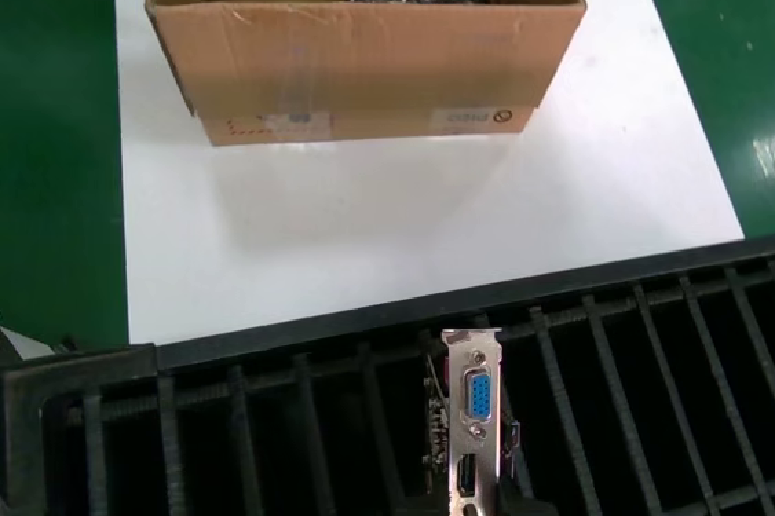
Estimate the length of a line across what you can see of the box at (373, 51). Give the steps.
Real size ≈ 29.9 cm
Endpoints: (164, 51), (563, 51)
Apparent size = 563 − 164 = 399 px
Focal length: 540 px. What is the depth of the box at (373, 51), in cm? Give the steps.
Distance = focal length × real size / apparent size = 540 × 29.9 / 399 = 40.5 cm
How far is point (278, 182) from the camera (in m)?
0.482
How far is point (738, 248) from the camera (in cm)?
37.6
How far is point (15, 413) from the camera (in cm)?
27.6
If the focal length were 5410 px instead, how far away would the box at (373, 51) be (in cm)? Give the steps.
Distance = focal length × real size / apparent size = 5410 × 29.9 / 399 = 405.4 cm
